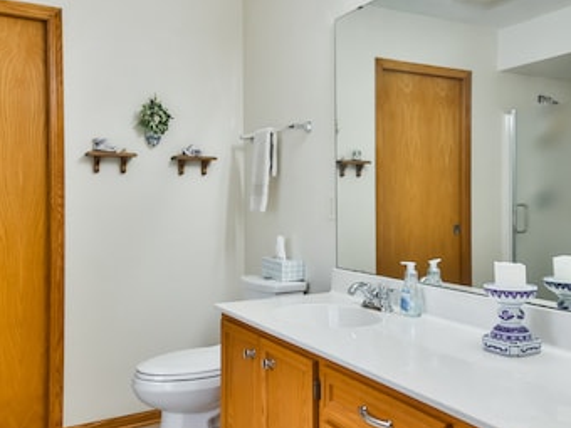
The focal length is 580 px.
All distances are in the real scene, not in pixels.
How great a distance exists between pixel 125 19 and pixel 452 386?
2651 millimetres

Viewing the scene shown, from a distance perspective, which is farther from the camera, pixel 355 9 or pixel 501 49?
pixel 355 9

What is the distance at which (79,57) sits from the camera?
302 centimetres

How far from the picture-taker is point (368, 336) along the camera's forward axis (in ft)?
5.73

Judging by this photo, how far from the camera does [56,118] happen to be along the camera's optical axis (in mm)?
2941

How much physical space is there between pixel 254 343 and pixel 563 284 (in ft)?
3.27

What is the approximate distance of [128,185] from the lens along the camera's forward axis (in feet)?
10.3

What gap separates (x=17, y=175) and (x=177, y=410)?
1406mm

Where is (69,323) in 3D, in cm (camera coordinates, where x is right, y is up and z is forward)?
(-109, -55, 300)

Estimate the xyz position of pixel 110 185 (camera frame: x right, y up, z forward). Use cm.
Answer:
(-91, 15, 308)

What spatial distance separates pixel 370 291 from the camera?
220 centimetres

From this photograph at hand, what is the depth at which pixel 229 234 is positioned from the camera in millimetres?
3418

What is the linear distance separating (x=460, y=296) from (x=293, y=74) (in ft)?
4.89

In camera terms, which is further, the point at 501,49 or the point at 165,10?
the point at 165,10

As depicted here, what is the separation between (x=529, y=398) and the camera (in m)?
1.14

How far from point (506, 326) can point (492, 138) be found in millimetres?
661

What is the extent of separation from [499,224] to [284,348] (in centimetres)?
79

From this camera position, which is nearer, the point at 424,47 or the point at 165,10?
the point at 424,47

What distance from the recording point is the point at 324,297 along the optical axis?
8.08ft

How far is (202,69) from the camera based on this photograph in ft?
10.9

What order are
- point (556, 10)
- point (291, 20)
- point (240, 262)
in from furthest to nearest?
point (240, 262) → point (291, 20) → point (556, 10)

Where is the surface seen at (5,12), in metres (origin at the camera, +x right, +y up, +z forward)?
(-1.34, 0.97, 2.88)

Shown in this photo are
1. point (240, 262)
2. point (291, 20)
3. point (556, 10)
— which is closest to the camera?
point (556, 10)
